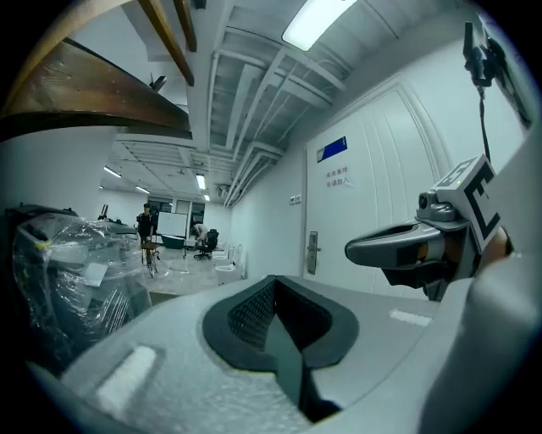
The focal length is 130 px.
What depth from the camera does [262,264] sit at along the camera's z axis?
1997 millimetres

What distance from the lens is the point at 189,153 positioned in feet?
6.96

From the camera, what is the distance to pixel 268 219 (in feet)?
6.33

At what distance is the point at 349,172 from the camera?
2.352 feet

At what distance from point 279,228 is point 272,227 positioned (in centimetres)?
22.3

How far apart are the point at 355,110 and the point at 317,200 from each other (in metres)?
0.73

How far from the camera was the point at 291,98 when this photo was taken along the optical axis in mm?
1069

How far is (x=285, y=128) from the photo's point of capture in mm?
1542

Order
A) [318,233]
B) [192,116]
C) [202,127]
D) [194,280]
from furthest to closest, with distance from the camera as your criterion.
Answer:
[194,280] > [202,127] > [192,116] > [318,233]

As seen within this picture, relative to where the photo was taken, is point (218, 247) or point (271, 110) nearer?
point (271, 110)

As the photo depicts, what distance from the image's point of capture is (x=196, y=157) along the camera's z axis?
2419mm

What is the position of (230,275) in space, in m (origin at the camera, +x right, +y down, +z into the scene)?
(-0.924, 1.373, 2.618)

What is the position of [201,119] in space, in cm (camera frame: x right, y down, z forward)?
(-79.8, -108.6, 114.6)

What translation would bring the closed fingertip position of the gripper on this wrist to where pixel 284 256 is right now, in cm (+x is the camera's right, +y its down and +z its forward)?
(12.8, 42.8, 130.9)

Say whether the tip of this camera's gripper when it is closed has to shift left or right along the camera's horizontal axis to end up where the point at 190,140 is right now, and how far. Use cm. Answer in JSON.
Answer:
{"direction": "left", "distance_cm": 117.9}

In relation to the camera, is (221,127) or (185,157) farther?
(185,157)

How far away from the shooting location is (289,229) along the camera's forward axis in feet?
4.55

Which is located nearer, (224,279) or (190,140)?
(190,140)

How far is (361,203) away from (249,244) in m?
2.46

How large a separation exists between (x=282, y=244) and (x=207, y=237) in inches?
165.81

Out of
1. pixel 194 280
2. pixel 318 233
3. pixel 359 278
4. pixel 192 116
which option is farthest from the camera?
pixel 194 280

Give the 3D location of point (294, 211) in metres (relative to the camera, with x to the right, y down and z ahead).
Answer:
(0.232, -0.032, 1.330)

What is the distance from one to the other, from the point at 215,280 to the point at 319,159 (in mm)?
3241

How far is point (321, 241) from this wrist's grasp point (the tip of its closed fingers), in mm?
842

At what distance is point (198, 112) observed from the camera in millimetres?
1039

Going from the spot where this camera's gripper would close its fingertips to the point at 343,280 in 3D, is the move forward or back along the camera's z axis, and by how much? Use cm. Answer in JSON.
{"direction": "forward", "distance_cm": 55.3}

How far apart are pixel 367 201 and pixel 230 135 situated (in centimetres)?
160.6
